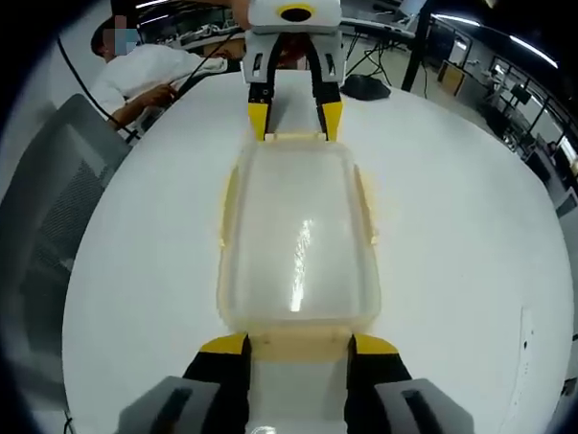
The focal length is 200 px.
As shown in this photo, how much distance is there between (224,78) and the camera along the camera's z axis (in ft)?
1.153

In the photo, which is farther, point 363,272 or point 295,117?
point 295,117

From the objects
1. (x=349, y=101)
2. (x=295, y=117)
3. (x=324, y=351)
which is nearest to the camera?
(x=324, y=351)

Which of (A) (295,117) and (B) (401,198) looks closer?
(B) (401,198)

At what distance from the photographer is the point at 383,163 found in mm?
198

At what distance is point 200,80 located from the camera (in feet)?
1.184

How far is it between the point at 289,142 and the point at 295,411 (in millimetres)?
236

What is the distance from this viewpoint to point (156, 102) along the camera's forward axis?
0.498 meters

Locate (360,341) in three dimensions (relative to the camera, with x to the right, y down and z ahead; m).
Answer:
(0.038, 0.065, 0.086)

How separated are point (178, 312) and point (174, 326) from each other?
0.011m

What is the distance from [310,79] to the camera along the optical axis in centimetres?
32.6

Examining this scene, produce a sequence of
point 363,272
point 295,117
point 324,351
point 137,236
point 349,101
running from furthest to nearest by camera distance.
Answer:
point 349,101 > point 295,117 > point 137,236 > point 363,272 > point 324,351

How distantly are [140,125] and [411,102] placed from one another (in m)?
0.916

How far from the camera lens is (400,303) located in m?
0.124

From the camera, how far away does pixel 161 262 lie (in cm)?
14.4

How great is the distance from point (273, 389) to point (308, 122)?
0.899ft

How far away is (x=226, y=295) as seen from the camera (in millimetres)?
125

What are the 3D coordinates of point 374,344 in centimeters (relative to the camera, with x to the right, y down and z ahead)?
(4.4, 6.5, 8.2)

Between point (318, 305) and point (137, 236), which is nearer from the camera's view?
point (318, 305)

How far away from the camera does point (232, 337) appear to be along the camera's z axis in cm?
9.2

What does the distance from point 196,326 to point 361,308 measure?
0.118 meters

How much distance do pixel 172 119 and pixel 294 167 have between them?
0.250 metres

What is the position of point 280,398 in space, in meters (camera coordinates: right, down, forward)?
(-0.007, 0.118, 0.093)
